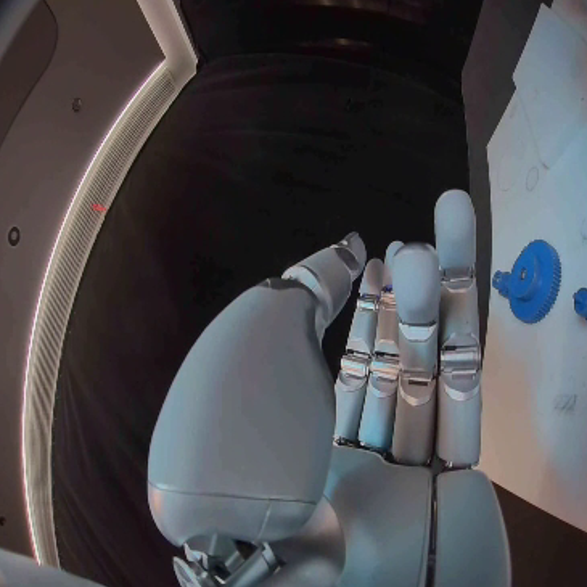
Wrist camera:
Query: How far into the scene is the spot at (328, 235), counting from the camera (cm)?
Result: 61.1 cm.
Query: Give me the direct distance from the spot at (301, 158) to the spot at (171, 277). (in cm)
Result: 55.0 cm.
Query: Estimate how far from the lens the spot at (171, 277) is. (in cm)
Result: 71.9 cm.
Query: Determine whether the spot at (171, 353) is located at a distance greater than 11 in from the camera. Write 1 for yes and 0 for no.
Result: 1
